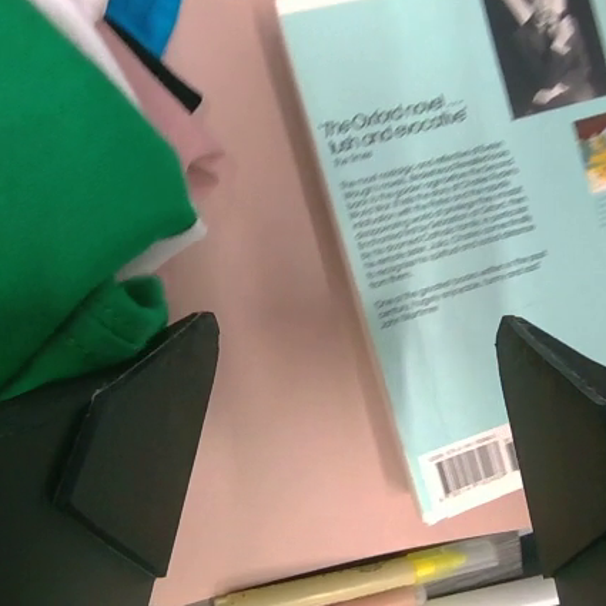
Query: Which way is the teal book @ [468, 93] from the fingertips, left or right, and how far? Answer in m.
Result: Right 0.041 m
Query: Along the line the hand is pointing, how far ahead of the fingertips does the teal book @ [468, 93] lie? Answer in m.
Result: 0.100 m
